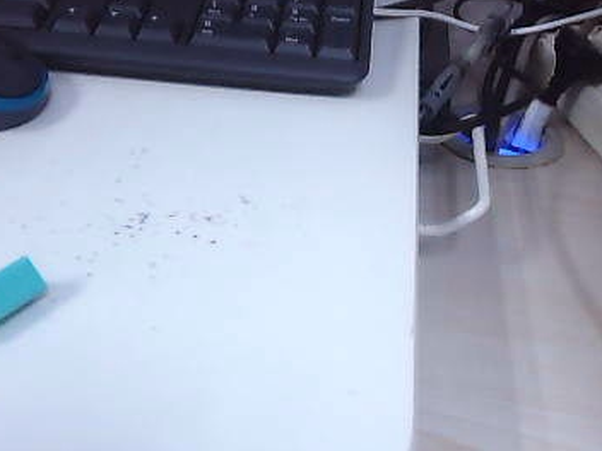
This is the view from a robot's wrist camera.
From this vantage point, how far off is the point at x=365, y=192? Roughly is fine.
The camera is 30 cm from the point at x=365, y=192.
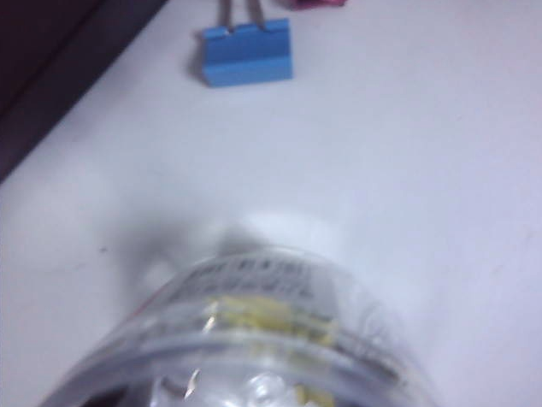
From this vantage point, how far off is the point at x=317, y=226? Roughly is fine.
The camera is 12 cm from the point at x=317, y=226.
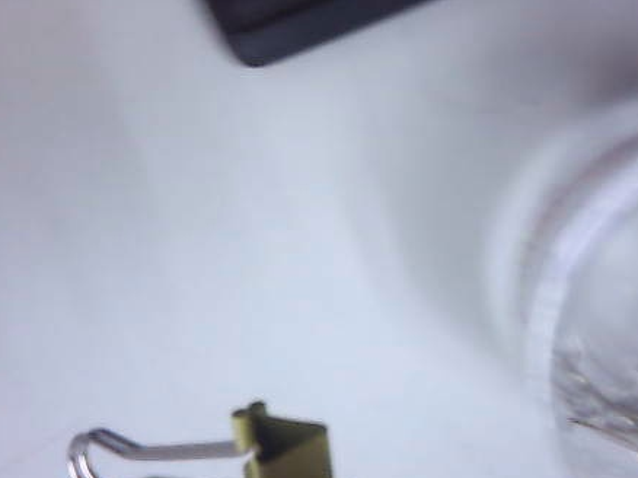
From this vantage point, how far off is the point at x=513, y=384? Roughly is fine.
The camera is 19 cm from the point at x=513, y=384.
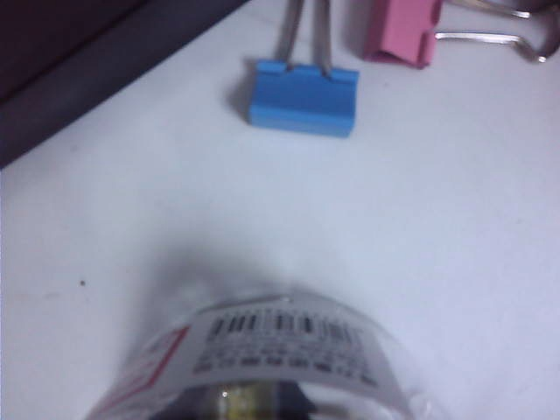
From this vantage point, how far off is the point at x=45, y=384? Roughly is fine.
The camera is 11 cm from the point at x=45, y=384.
